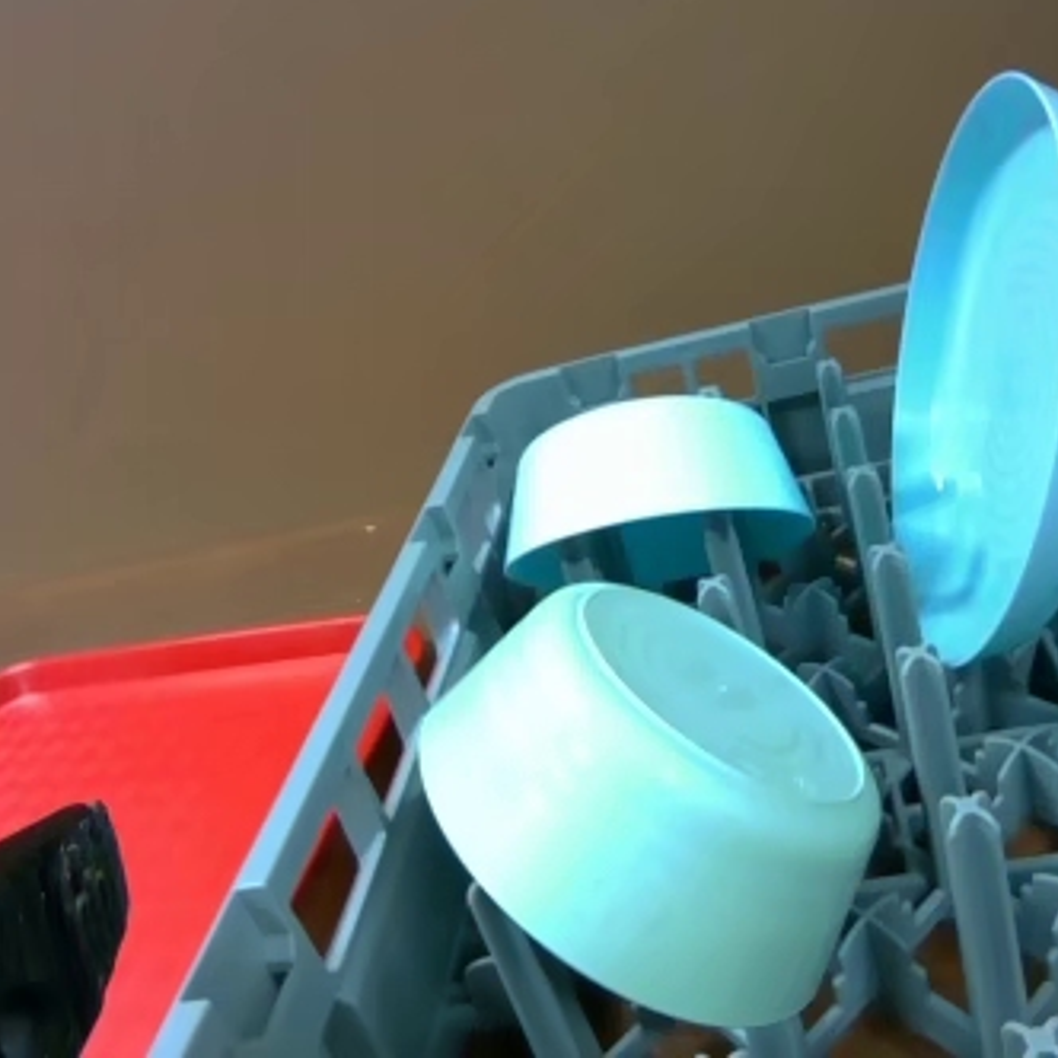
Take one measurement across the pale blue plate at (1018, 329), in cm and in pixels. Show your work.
True size ≈ 15.9 cm
Edge pixels: (974, 658), (1054, 93)
Size in the image = sqrt((1054 - 974)^2 + (658 - 93)^2) = 571 px
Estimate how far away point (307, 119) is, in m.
0.570
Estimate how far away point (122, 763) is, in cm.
49.0
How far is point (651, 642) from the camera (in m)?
0.259
